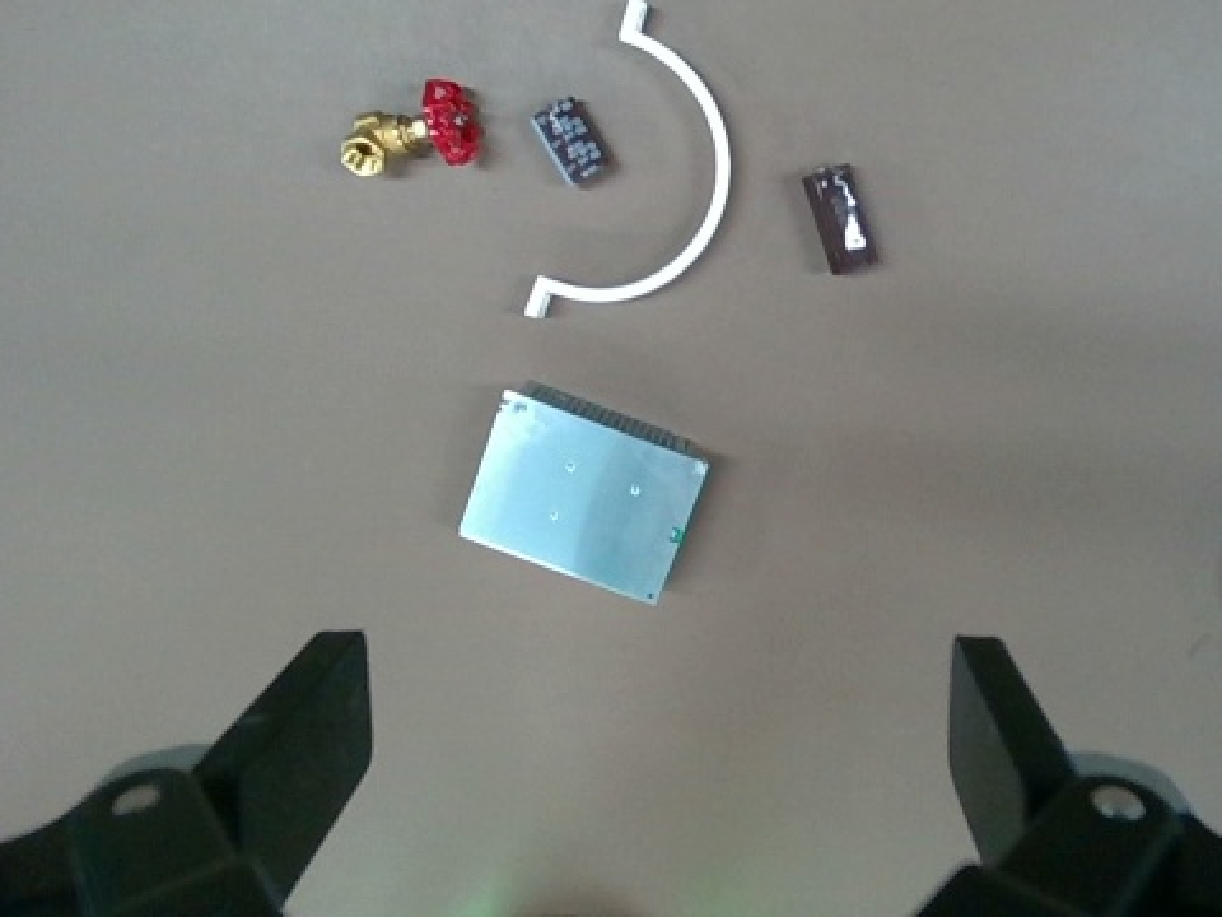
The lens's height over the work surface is 23.9 inches.
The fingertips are 17.9 inches off the work surface.
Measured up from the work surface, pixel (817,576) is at 0.0 inches.
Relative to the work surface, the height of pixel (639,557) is 1.4 inches.
